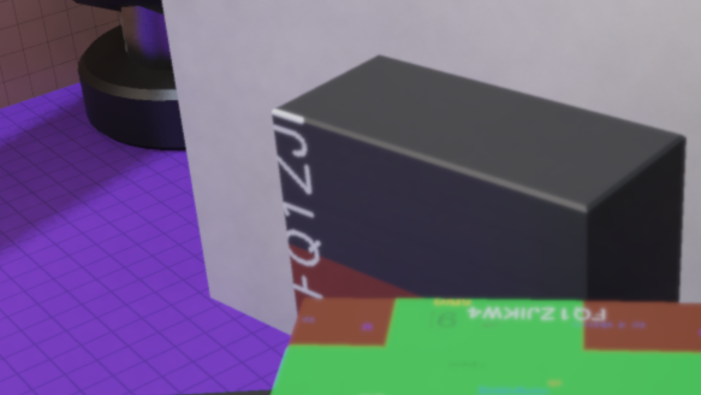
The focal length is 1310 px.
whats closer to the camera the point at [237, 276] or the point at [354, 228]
the point at [354, 228]
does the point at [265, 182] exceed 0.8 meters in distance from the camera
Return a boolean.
false
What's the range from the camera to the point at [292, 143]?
0.296 meters
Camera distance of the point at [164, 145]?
0.685 meters
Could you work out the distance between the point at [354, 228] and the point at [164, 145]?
0.405 meters
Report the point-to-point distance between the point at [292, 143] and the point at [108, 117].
0.416 meters
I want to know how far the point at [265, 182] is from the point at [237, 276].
0.057 meters
